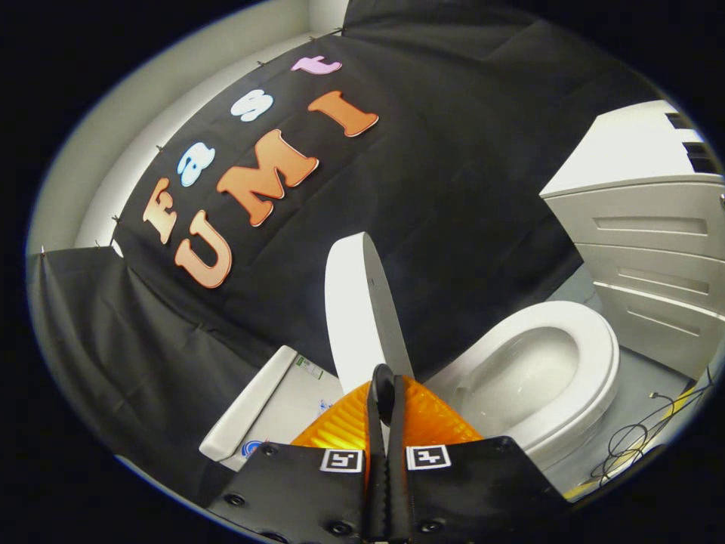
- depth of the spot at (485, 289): 93 centimeters.
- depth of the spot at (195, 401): 80 centimeters.
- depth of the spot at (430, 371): 104 centimeters.
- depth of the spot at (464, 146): 82 centimeters.
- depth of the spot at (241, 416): 33 centimeters.
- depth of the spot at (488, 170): 83 centimeters.
